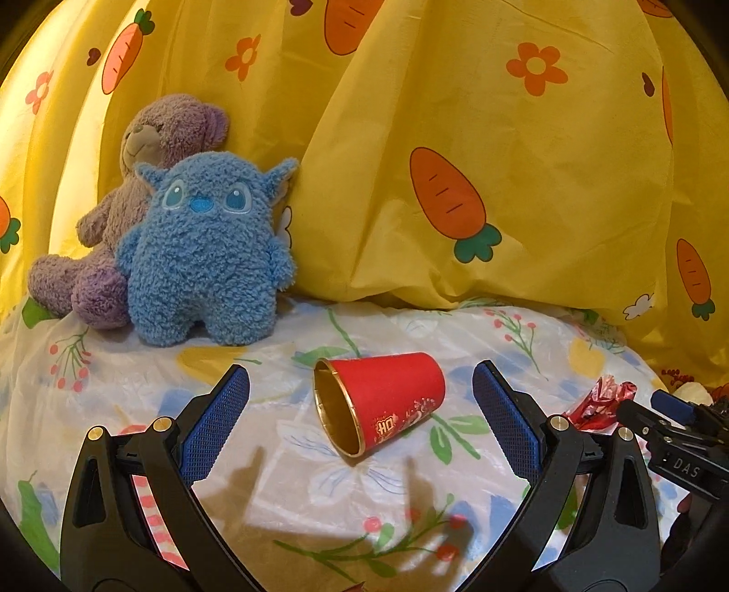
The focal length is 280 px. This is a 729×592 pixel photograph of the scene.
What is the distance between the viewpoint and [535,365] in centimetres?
26.5

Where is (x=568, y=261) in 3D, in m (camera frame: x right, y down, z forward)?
(0.259, -0.036, 0.275)

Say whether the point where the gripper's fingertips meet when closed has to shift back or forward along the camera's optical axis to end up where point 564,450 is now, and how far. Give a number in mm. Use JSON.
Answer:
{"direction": "back", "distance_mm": 79}

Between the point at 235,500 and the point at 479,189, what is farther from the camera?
the point at 479,189

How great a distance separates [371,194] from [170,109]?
328mm

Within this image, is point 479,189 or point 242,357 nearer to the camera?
point 242,357

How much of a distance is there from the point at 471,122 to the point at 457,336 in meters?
0.26

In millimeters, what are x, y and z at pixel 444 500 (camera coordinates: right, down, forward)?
(56, 142, 142)

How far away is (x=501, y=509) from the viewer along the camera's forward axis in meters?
0.13

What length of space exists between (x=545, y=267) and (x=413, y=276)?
0.585ft

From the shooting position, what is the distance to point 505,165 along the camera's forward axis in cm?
28.2

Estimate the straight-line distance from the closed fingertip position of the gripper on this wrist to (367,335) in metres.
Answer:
0.16

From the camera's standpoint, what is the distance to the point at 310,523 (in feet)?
0.40

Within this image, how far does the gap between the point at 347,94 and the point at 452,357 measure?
279 millimetres

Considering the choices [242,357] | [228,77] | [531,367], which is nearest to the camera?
[242,357]

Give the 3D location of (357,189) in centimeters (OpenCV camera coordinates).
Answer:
(-0.3, -9.0, 23.7)

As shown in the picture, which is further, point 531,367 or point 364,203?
point 531,367

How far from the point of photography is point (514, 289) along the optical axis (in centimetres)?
33.2

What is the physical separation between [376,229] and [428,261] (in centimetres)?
8.6

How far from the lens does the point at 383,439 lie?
0.16m

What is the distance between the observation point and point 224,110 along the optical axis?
0.33m

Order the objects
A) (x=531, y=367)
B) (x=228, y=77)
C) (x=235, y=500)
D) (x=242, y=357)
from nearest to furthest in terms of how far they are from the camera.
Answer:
(x=235, y=500) → (x=242, y=357) → (x=531, y=367) → (x=228, y=77)

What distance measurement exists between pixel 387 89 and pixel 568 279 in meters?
0.31

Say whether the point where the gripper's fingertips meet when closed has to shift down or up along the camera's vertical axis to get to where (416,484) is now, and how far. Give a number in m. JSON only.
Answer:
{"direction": "down", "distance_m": 0.099}

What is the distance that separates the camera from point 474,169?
301mm

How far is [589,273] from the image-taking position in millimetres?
269

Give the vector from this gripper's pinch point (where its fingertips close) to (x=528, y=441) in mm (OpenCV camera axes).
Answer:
(50, 10, -68)
